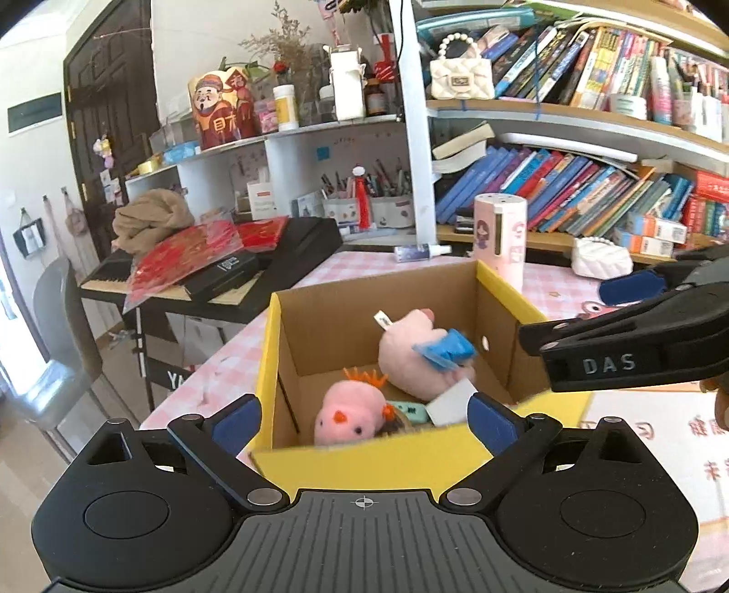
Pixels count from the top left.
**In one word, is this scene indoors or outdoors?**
Indoors

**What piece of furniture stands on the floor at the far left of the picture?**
It is a grey chair.

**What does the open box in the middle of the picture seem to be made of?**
Brown and yellow cardboard

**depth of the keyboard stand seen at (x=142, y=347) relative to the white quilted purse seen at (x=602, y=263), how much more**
60.4 centimetres

